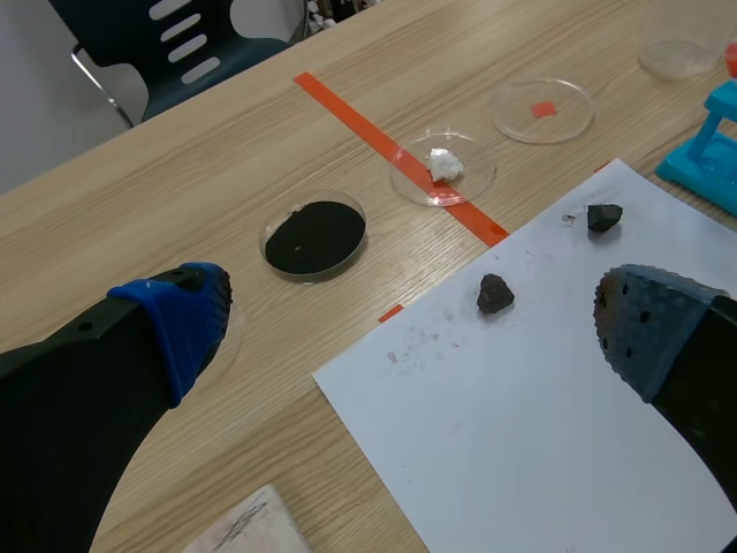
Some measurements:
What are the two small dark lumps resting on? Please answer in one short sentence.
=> They are resting on a white sheet of paper.
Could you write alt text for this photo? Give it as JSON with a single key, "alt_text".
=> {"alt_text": "A gripper's two fingers with blue tips above a wooden table holding dark lumps on white paper and round clear dishes, one filled with a black material."}
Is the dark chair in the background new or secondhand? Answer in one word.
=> Unknown
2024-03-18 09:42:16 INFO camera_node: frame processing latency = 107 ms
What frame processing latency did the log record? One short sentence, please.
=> The log recorded a frame processing latency of 107 ms.
Is the spot at pixel (560, 145) further back in the scene than the spot at pixel (635, 409)? Write 1 for yes and 0 for no.
=> 1
What is the distance between the camera and the spot at pixel (431, 336)?
=> 30.9 cm.
Find the distance between the spot at pixel (243, 52) and the camera.
=> 114.7 cm.
the depth at the white paper sheet at (553, 451)?
=> 25.8 cm.
